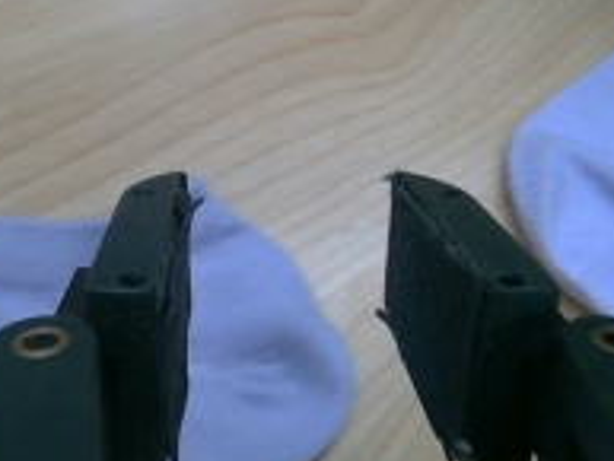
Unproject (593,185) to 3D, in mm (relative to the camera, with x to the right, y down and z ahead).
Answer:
(81, -13, 209)

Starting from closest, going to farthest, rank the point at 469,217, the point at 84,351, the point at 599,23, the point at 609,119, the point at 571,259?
the point at 84,351, the point at 469,217, the point at 571,259, the point at 609,119, the point at 599,23

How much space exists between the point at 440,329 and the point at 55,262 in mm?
103

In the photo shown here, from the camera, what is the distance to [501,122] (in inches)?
8.57

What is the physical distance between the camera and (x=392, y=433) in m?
0.167

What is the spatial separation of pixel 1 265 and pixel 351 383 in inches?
3.38

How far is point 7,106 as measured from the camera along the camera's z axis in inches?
7.29

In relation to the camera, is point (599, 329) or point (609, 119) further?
point (609, 119)

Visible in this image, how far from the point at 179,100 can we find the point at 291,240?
0.054 metres

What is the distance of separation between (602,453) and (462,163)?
0.150 m

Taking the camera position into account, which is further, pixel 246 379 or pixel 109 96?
pixel 109 96

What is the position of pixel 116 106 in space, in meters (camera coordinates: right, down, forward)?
(-0.055, -0.036, 0.193)

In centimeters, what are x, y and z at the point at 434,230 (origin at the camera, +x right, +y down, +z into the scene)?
(1.6, 0.0, 8.9)

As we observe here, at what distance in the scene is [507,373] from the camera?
0.258ft

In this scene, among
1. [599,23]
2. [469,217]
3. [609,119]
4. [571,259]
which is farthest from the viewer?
[599,23]

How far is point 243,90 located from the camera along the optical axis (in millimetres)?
204

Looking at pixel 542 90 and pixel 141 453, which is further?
pixel 542 90

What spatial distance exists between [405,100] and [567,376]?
15.3 cm

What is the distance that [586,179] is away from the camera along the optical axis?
0.210 m

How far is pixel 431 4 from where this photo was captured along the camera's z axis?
236mm

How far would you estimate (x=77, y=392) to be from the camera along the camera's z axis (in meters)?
0.060

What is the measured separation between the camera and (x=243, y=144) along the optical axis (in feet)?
0.641

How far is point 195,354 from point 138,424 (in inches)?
3.29
